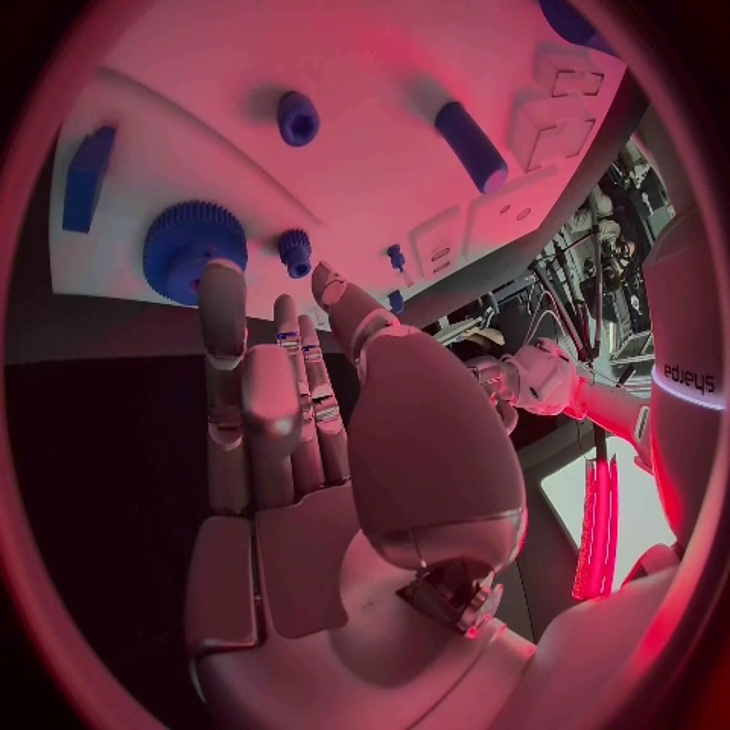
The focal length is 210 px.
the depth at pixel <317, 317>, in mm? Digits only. 242
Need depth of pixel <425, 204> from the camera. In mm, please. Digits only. 142
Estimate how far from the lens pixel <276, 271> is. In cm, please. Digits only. 14.6
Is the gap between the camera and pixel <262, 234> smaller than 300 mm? yes
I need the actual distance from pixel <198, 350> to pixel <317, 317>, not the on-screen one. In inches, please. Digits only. 5.8
